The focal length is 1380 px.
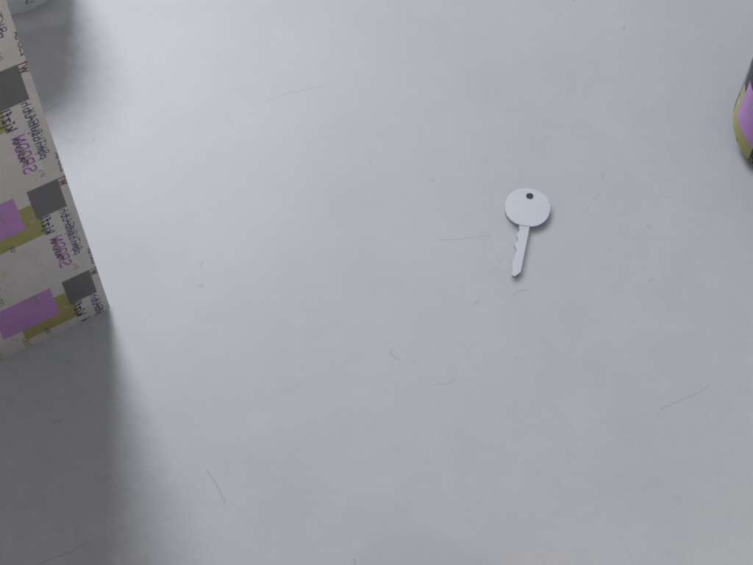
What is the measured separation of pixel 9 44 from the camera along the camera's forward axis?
0.511 meters

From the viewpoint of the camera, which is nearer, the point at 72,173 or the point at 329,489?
the point at 329,489

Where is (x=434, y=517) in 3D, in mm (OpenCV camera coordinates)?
(27, 109, 638)

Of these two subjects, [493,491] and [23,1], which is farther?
[23,1]

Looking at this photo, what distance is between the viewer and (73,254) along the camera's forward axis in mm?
638

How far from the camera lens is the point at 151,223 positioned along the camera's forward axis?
0.718 metres

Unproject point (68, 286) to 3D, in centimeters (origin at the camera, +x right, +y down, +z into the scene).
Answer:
(-14.7, 0.2, 65.7)

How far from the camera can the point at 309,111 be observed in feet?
2.475

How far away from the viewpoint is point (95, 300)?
0.679 meters

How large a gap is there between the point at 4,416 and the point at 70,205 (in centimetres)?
12.1

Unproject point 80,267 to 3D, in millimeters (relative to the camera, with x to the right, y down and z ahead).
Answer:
(-140, -7, 650)

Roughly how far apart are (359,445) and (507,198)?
0.159 metres

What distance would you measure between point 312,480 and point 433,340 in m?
0.095

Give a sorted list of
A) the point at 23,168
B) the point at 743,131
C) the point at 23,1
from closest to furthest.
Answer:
the point at 23,168
the point at 743,131
the point at 23,1

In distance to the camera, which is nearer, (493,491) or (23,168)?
(23,168)

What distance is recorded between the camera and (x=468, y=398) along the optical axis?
669 millimetres

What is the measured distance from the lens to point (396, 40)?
2.558 feet

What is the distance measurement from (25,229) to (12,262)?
0.86 inches

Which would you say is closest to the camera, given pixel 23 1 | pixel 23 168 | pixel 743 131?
pixel 23 168

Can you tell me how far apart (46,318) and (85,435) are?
6.0cm

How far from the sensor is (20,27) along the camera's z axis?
78.6 cm

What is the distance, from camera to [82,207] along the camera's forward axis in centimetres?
72.3
